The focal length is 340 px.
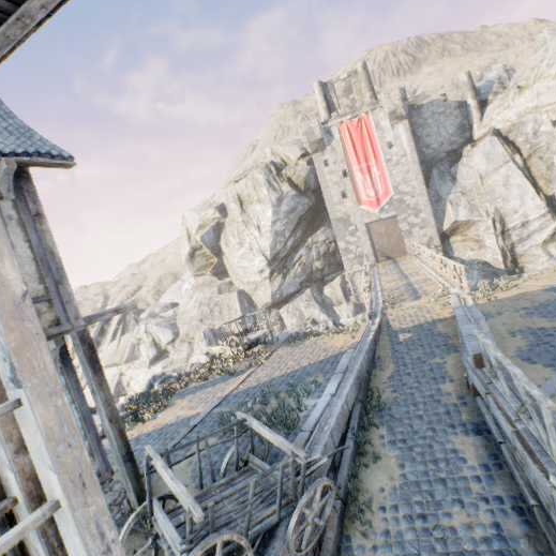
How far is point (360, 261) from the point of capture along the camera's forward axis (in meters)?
33.2

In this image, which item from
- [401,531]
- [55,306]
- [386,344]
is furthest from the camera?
[386,344]

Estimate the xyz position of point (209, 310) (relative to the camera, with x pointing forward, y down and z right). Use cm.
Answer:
(3847, 353, -756)

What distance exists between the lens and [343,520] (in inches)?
288

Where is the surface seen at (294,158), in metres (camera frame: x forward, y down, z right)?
(36.61, -12.94, 1.79)

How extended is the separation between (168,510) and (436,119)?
36787 mm

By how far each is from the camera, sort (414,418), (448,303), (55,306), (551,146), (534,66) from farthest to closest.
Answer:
(534,66)
(551,146)
(448,303)
(414,418)
(55,306)

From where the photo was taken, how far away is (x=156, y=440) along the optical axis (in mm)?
10141

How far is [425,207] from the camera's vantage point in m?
30.9

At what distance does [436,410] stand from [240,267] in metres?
29.6

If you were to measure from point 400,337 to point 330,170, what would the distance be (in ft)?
75.7

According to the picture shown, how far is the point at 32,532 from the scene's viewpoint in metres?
3.03

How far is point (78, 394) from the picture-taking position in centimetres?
668

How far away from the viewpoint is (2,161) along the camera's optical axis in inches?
220

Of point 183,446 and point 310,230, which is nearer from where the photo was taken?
point 183,446

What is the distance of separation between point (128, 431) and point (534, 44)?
8014 cm

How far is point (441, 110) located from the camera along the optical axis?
105 feet

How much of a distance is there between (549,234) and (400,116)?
15.5m

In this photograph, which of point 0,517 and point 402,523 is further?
point 402,523

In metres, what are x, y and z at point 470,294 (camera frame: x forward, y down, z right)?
(14.18, 0.66, 8.13)

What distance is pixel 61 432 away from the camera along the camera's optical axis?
9.09 feet

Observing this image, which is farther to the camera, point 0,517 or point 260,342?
point 260,342

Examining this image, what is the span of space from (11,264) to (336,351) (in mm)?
11227
